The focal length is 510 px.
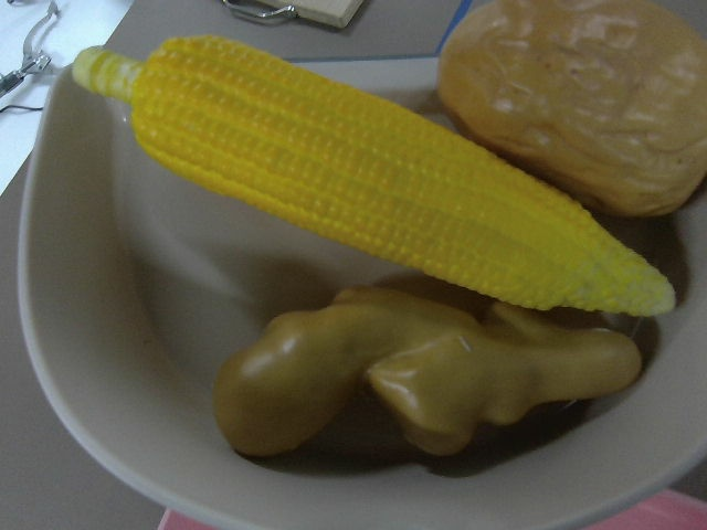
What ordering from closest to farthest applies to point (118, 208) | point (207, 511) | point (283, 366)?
1. point (207, 511)
2. point (283, 366)
3. point (118, 208)

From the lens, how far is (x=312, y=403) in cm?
14.5

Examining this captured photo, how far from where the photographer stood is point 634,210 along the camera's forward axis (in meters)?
0.16

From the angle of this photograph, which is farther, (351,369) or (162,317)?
(162,317)

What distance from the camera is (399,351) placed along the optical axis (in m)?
0.15

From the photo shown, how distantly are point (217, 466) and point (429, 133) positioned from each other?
11.0 centimetres

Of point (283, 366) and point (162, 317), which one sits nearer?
point (283, 366)

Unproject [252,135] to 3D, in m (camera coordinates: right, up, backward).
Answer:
(-0.028, 0.037, -0.144)

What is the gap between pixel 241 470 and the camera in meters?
0.14

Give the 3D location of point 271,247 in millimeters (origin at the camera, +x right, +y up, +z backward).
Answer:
(-31, 8, -191)

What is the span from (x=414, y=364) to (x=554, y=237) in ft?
0.18

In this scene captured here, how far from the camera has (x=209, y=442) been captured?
5.84 inches

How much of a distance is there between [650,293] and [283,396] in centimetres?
11.1

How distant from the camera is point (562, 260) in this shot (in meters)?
0.15

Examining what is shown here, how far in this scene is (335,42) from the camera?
529mm

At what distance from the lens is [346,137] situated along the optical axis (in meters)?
0.14

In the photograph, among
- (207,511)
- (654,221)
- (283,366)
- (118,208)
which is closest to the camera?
(207,511)

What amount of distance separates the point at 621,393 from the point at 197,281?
0.15 m

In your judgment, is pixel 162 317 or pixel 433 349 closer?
pixel 433 349

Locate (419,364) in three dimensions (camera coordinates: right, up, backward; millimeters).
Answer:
(18, -27, -144)

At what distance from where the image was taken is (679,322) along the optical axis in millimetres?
151

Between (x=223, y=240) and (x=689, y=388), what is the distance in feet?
0.51

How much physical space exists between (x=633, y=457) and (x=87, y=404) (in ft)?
0.45
